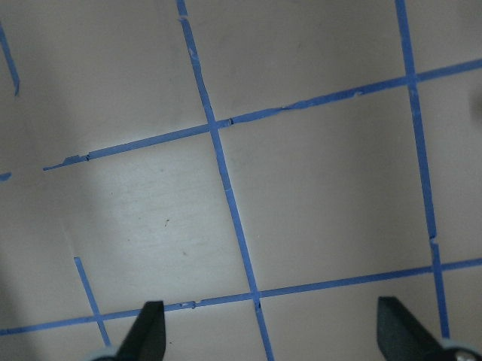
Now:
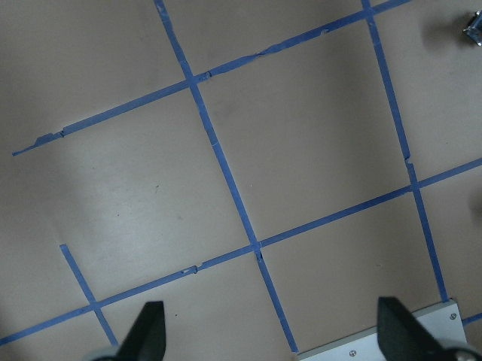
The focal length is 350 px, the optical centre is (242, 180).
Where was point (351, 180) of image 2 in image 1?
[365, 250]
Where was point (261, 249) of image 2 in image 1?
[261, 299]
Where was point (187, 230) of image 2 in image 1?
[191, 267]
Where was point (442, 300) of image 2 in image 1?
out of view
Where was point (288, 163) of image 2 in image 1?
[299, 221]
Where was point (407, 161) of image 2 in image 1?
[432, 240]
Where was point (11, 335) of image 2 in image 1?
[24, 326]
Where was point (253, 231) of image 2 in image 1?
[255, 280]
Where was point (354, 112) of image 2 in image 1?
[379, 180]
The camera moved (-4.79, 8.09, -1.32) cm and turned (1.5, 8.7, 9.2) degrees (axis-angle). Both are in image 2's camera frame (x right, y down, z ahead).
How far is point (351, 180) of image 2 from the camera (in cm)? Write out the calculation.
Same point in image 1: (365, 250)
Lens distortion: small
With the camera's turn undone = (365, 250) rotated by (-1.5, -8.7, -9.2) degrees = (318, 241)
Parallax in y = 241 − 180 = 61 px
Pixels from centre = 241 − 180 = 61 px
Depth = (focal length × move down − pixels from centre × move ahead) ÷ parallax = (350 × 8.09 − 61 × (-1.32)) ÷ 61 = (2831.5 − (-80.52)) ÷ 61 = 2912.02 ÷ 61 = 47.7 cm
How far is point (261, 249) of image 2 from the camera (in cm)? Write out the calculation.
Same point in image 1: (261, 299)
Lens distortion: small
With the camera's turn undone = (261, 299) rotated by (-1.5, -8.7, -9.2) degrees = (228, 309)
Parallax in y = 309 − 249 = 60 px
Pixels from centre = 309 − 180 = 129 px
Depth = (focal length × move down − pixels from centre × move ahead) ÷ parallax = (350 × 8.09 − 129 × (-1.32)) ÷ 60 = (2831.5 − (-170.28)) ÷ 60 = 3001.78 ÷ 60 = 50.0 cm
